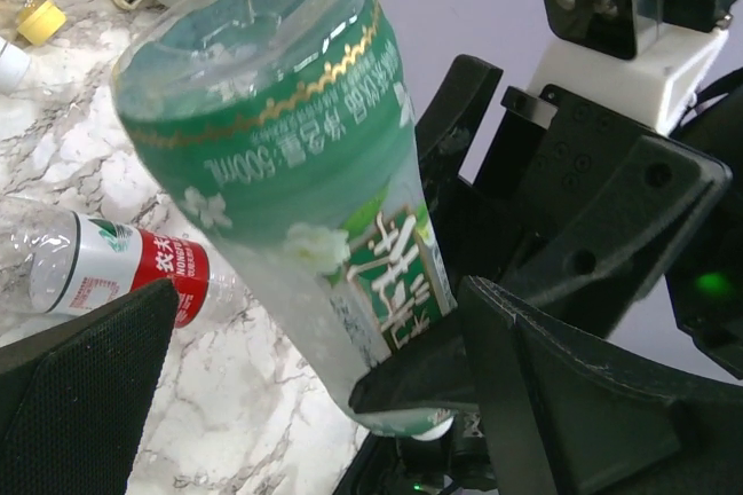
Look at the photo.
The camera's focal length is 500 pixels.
**If the camera focused exactly on the white cap @ (0, 71), would the green bottle @ (262, 99) be blurred because it lies behind the focus or in front of the focus?**
In front of the focus.

**In a depth map from this camera where larger values mean farther, would the green bottle @ (262, 99) have a larger value than the white cap @ (0, 71)?**
No.

**In image coordinates where x increases rightward, what sign, positive or negative, does the horizontal displacement from the white cap @ (0, 71) to the green bottle @ (262, 99) have?**
Positive.

**A mislabeled point sits on the white cap @ (0, 71) although it was supposed to mark the green bottle @ (262, 99). Is the mistake an offset to the left or right?**
Left.

